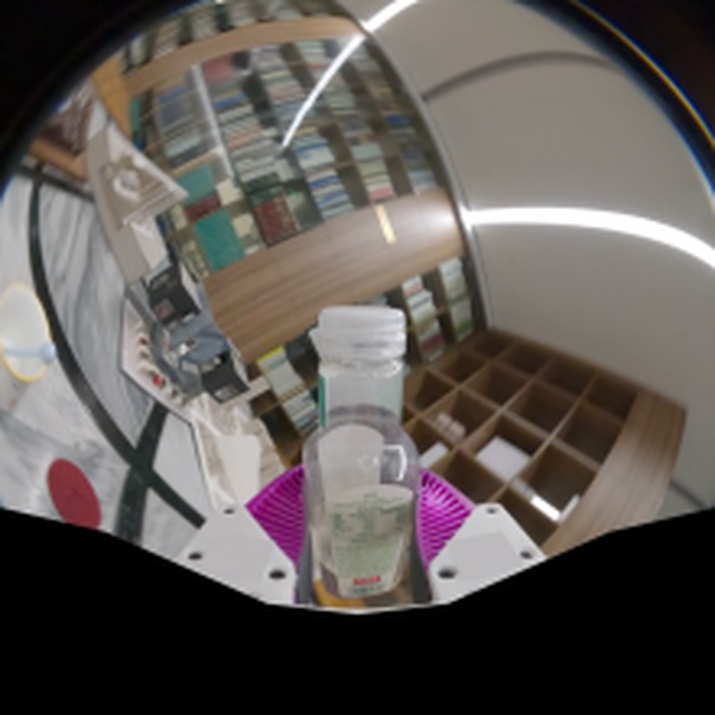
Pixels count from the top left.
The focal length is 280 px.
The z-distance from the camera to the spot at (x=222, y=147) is 1.58 m.
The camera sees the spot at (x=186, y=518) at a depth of 0.37 m.
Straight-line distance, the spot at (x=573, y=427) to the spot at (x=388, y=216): 2.51 m.
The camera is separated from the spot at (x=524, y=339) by 2.75 m.
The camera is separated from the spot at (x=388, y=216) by 2.31 m.
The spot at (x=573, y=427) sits 1.88 m from the camera.
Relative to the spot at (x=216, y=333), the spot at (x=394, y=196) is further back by 1.73 m.
